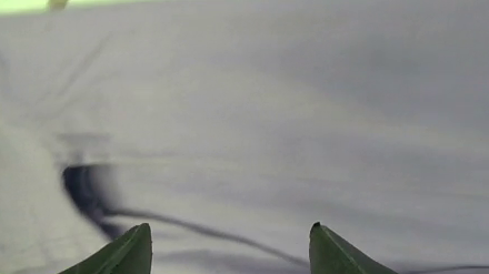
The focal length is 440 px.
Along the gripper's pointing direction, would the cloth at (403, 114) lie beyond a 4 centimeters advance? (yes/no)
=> Yes
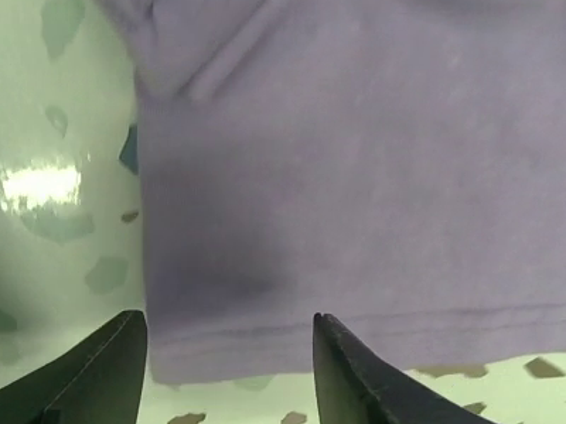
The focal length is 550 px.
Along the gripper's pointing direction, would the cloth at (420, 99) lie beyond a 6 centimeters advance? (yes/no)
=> No
